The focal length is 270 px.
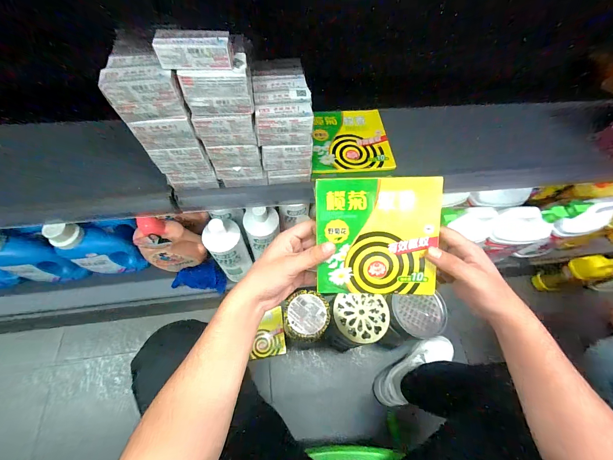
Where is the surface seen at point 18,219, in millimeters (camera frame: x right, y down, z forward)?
(-678, -26, 631)

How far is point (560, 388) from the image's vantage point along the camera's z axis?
26.7 cm

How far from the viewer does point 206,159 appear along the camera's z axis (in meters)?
0.368

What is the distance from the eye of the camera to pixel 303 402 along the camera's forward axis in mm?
755

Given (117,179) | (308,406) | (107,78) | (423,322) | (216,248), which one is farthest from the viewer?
(117,179)

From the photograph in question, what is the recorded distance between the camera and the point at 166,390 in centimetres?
28.6

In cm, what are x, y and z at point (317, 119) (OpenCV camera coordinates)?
(2.0, -19.8, 48.1)

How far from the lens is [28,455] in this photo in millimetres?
684

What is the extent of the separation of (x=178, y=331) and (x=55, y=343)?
65.7 cm

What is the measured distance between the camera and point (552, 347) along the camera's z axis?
0.281 m

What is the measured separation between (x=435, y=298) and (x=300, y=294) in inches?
14.00

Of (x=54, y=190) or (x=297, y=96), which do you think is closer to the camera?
(x=297, y=96)

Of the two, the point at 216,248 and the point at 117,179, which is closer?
the point at 216,248

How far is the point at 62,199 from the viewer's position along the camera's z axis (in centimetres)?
71.1

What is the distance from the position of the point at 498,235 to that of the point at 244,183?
1.939 ft

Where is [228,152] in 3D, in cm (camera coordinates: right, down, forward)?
(-10.5, -10.5, 36.0)

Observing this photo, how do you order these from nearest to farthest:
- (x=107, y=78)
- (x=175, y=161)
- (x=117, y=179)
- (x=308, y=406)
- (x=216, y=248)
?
(x=107, y=78) → (x=175, y=161) → (x=216, y=248) → (x=308, y=406) → (x=117, y=179)

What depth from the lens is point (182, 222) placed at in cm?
62.4

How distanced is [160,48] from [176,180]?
185 mm

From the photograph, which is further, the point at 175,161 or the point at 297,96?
the point at 175,161

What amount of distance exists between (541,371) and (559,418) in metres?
0.043

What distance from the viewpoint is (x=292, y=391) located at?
0.759 m

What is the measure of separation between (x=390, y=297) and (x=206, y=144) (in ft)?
1.810
